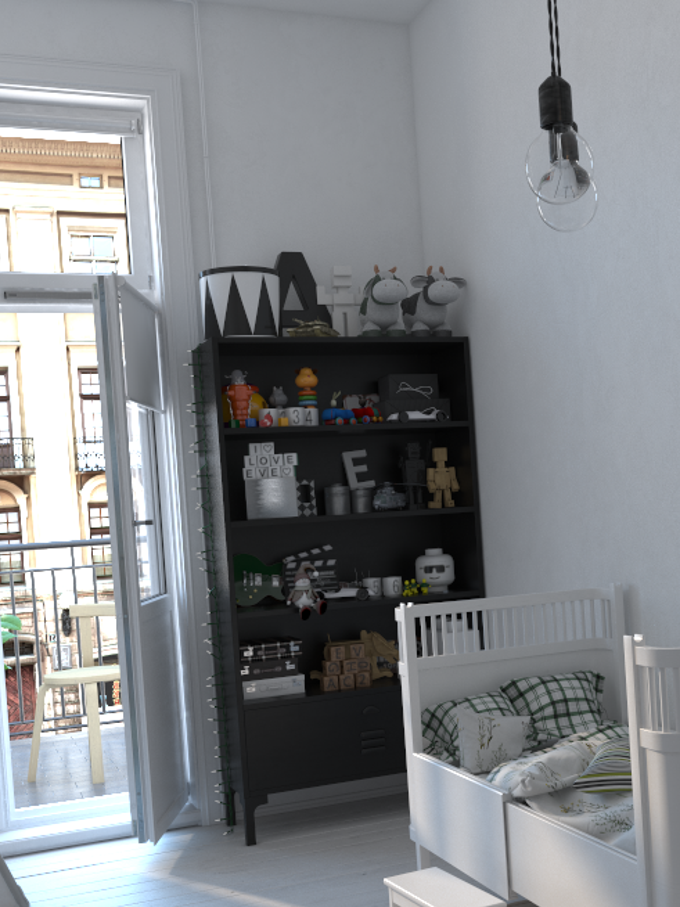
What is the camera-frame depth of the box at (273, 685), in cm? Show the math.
Edges: (243, 690), (304, 683)
True size parallel to the image plane ≈ 21.5 cm
Size in pixels = sqrt((304 - 243)^2 + (690 - 683)^2) = 61 px
Focal length ≈ 1230 px
Distance from the camera = focal length * true size / size in pixels = 1230 * 21.5 / 61 = 433.5 cm
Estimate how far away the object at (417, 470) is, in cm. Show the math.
Edges: (415, 441), (412, 509)
True size parallel to the image plane ≈ 24.8 cm
Size in pixels = sqrt((415 - 412)^2 + (509 - 441)^2) = 68 px
Distance from the camera = focal length * true size / size in pixels = 1230 * 24.8 / 68 = 448.6 cm
